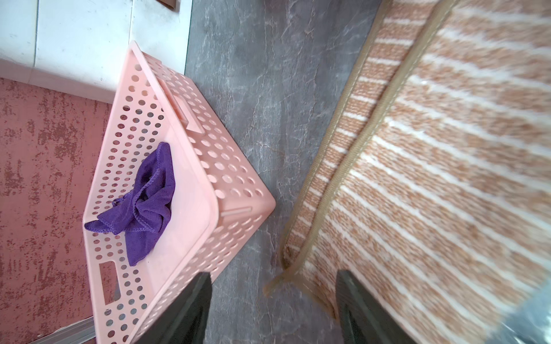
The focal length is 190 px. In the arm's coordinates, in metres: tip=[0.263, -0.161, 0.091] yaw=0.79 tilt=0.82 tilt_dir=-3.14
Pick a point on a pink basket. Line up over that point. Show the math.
Pink basket: at (215, 226)
Spot straight below the gripper: (333, 241)
Error right in the image ≈ -0.044 m
Error up in the image ≈ 0.019 m
Image right, in the arm's axes = (cos(yaw), sin(yaw)) = (cos(0.79), sin(0.79)) = (0.704, 0.710)
Image up, in the arm's axes = (-sin(yaw), cos(yaw)) = (-0.710, 0.704)
Move = error right * image right + error up * image up = -0.044 * (0.704, 0.710) + 0.019 * (-0.710, 0.704) = (-0.044, -0.018) m
Target = tip + move = (0.263, -0.161) + (-0.044, -0.018) = (0.219, -0.179) m
Distance to move = sqrt((-0.044)^2 + (-0.018)^2) = 0.048 m
Lined up before moving (within 0.02 m)? 0.048 >= 0.02, so no
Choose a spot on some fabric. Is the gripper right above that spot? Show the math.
Fabric: at (435, 219)
Spot straight below the gripper: (333, 241)
Error right in the image ≈ 0.066 m
Error up in the image ≈ 0.023 m
Image right, in the arm's axes = (cos(yaw), sin(yaw)) = (cos(0.79), sin(0.79)) = (0.704, 0.710)
Image up, in the arm's axes = (-sin(yaw), cos(yaw)) = (-0.710, 0.704)
Move = error right * image right + error up * image up = 0.066 * (0.704, 0.710) + 0.023 * (-0.710, 0.704) = (0.030, 0.063) m
Target = tip + move = (0.263, -0.161) + (0.030, 0.063) = (0.293, -0.098) m
Distance to move = sqrt(0.030^2 + 0.063^2) = 0.070 m
Lined up (within 0.02 m)? 0.070 >= 0.02, so no
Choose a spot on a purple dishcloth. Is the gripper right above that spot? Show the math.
Purple dishcloth: at (138, 214)
Spot straight below the gripper: (333, 241)
Error right in the image ≈ -0.298 m
Error up in the image ≈ 0.002 m
Image right, in the arm's axes = (cos(yaw), sin(yaw)) = (cos(0.79), sin(0.79)) = (0.704, 0.710)
Image up, in the arm's axes = (-sin(yaw), cos(yaw)) = (-0.710, 0.704)
Move = error right * image right + error up * image up = -0.298 * (0.704, 0.710) + 0.002 * (-0.710, 0.704) = (-0.211, -0.210) m
Target = tip + move = (0.263, -0.161) + (-0.211, -0.210) = (0.052, -0.371) m
Distance to move = sqrt((-0.211)^2 + (-0.210)^2) = 0.298 m
Lined up (within 0.02 m)? 0.298 >= 0.02, so no
